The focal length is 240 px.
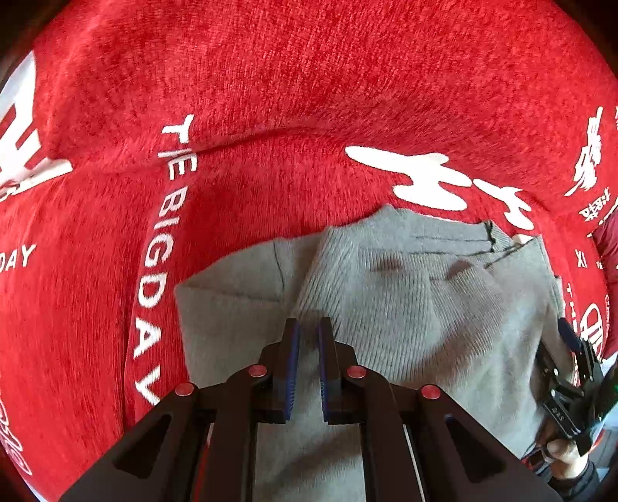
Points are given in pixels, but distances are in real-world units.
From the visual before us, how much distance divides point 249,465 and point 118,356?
17.0 cm

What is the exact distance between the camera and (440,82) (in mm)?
116

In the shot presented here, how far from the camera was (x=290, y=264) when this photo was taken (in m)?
0.151

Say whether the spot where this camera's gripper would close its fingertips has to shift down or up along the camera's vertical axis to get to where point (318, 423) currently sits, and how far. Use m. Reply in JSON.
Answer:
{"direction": "down", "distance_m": 0.051}

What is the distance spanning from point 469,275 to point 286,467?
0.640 feet

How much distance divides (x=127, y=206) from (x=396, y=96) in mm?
254

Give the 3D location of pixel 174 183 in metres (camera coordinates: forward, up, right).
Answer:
(0.200, 0.079, -0.135)

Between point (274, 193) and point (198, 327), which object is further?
point (274, 193)

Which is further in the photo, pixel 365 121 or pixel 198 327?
pixel 365 121

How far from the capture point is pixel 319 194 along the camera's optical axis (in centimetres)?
19.6

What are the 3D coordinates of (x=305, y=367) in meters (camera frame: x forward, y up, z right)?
(0.115, -0.054, -0.003)

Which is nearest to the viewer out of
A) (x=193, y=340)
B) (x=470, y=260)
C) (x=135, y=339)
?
(x=193, y=340)

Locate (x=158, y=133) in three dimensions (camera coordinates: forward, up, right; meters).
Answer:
(0.149, 0.109, -0.128)

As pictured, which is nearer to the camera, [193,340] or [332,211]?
[193,340]

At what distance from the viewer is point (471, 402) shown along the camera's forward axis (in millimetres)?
118

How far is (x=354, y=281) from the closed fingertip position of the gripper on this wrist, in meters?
0.042

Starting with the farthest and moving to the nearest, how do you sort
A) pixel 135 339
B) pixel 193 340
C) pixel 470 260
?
1. pixel 470 260
2. pixel 135 339
3. pixel 193 340

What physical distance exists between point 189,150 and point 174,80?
0.065 meters

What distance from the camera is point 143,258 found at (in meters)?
0.171

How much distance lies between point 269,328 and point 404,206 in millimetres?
163

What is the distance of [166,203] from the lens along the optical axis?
19.1 cm

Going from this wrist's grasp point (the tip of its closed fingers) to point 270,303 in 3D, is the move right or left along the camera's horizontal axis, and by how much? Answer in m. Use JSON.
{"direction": "left", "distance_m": 0.023}

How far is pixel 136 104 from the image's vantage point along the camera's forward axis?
121 millimetres

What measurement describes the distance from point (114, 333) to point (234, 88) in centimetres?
20.7

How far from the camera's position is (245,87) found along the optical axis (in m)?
0.125

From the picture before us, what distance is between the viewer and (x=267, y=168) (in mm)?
200

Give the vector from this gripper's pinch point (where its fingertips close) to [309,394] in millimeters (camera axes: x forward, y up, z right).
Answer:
(-18, -34, 0)
